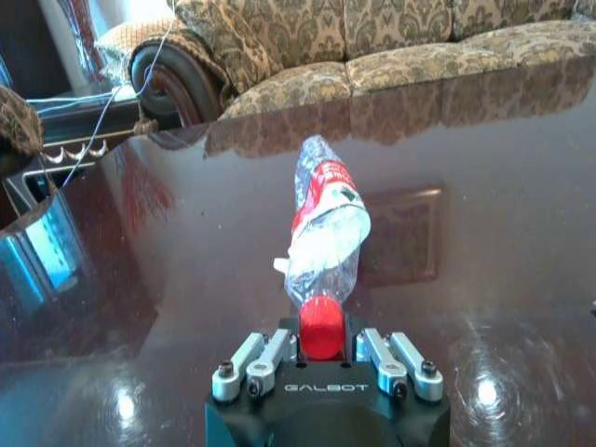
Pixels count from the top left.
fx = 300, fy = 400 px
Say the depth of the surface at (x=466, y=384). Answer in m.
Approx. 0.187 m
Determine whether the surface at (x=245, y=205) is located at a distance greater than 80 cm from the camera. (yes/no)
No
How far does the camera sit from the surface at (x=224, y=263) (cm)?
Approx. 32.6 cm
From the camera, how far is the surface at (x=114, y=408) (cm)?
Approx. 21.4 cm
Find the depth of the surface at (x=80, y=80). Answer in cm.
Approx. 216.7 cm
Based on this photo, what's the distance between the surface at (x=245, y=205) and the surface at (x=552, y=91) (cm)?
Approx. 60.2 cm
